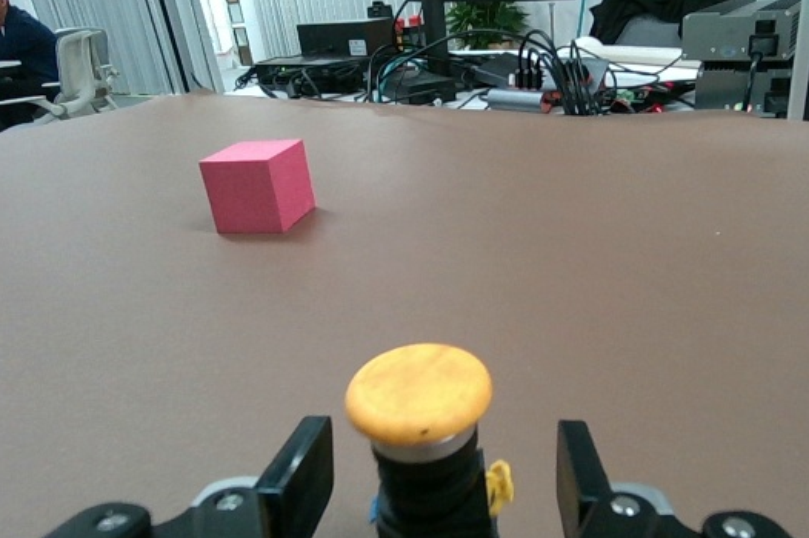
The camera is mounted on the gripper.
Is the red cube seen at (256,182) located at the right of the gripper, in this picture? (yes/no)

no

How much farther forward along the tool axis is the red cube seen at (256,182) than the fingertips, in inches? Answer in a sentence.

Projected onto the approach axis, the distance from the fingertips to the red cube seen at (256,182) comes to 11.4 in.

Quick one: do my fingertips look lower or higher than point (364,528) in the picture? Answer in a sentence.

In the picture, the fingertips appear higher than point (364,528).

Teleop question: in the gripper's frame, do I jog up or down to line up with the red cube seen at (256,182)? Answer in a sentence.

In the gripper frame, the vertical direction toward the red cube seen at (256,182) is up.

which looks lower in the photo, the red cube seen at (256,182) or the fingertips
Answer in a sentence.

The fingertips are lower in the photo.

